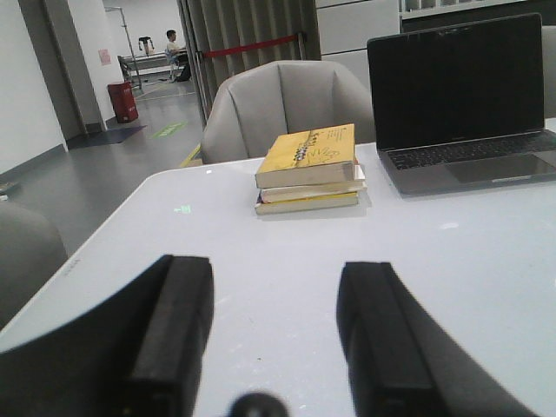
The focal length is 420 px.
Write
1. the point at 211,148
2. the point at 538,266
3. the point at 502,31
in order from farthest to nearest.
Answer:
1. the point at 211,148
2. the point at 502,31
3. the point at 538,266

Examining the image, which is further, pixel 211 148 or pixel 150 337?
pixel 211 148

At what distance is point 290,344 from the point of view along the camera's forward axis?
375 mm

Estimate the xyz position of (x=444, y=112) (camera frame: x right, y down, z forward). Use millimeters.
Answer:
(302, -140, 782)

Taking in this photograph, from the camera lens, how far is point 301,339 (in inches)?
14.89

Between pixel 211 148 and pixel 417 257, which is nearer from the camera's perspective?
pixel 417 257

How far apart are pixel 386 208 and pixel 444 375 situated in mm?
533

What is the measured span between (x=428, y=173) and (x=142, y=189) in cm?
53.1

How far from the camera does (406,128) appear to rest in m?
0.793

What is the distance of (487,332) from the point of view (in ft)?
1.157

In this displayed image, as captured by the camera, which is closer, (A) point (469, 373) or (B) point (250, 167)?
(A) point (469, 373)

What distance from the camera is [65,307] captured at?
0.487 metres

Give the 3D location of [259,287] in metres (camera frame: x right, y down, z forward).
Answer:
(-0.021, 0.106, 0.462)

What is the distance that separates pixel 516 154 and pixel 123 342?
73.3 centimetres

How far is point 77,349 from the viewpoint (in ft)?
0.233

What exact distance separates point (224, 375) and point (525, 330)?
247 mm

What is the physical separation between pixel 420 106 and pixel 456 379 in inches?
30.31

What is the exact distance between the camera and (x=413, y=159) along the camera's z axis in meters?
0.734

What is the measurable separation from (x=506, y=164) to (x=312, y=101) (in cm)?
59.7

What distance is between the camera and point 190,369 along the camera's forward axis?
0.086 meters

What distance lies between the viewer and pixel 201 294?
0.099m

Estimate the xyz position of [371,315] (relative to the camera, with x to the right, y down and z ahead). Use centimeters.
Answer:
(1.9, 2.6, 8.9)

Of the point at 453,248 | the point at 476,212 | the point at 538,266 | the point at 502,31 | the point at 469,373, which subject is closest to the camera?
the point at 469,373
